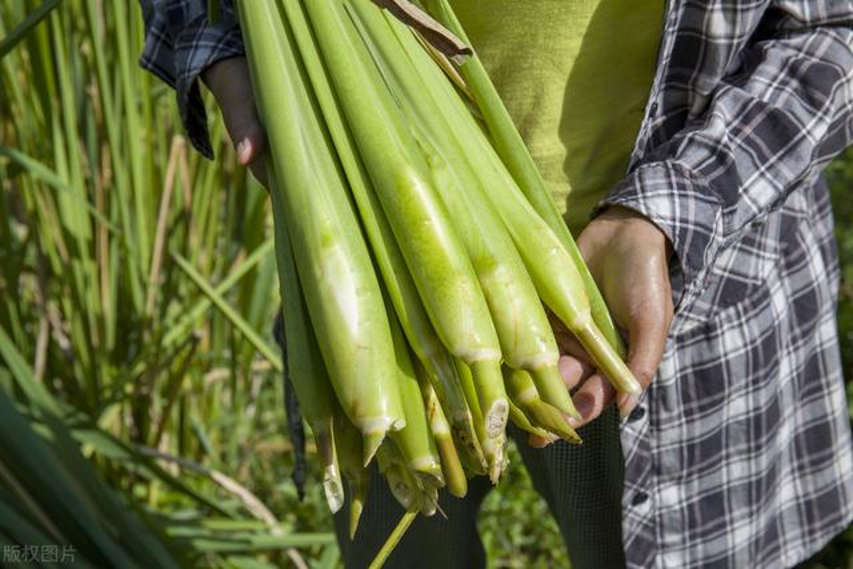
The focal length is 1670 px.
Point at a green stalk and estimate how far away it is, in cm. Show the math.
Location: (531, 236)
Opposite edges: (400, 33), (624, 391)
Size in the image = √((624 - 400)² + (391 - 33)²) = 422 px
Real size ≈ 32.2 cm
Distance from the camera = focal length · real size / size in the image = 1670 · 32.2 / 422 = 127.4 cm
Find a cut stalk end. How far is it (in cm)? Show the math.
Location: (607, 359)
Opposite edges: (581, 328), (635, 393)
Size in the image = √((635 - 581)² + (393 - 328)²) = 85 px
Real size ≈ 6.5 cm
Distance from the camera = focal length · real size / size in the image = 1670 · 6.5 / 85 = 127.7 cm
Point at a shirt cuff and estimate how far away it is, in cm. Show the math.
Location: (676, 219)
Opposite edges: (645, 164), (703, 285)
Size in the image = √((703 - 645)² + (285 - 164)²) = 134 px
Real size ≈ 11.3 cm
Distance from the camera = focal length · real size / size in the image = 1670 · 11.3 / 134 = 140.8 cm
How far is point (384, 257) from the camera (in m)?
1.23
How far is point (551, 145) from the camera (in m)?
1.53
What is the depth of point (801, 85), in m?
1.47
